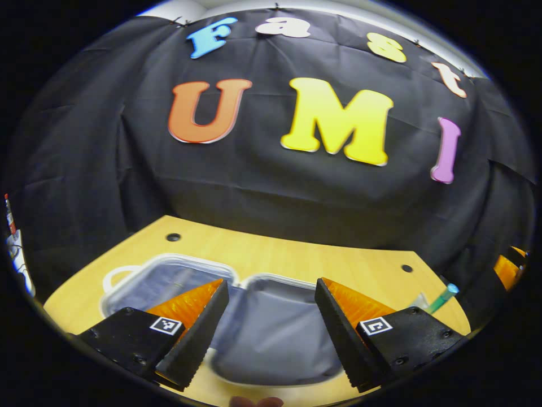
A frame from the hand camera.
Point to the wooden table. column 311, row 258
Let me know the depth of the point at column 237, row 294. Tell me briefly. Around 10.7 in.
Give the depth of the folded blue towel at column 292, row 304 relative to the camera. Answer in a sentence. This image doesn't seem to have a folded blue towel in it.
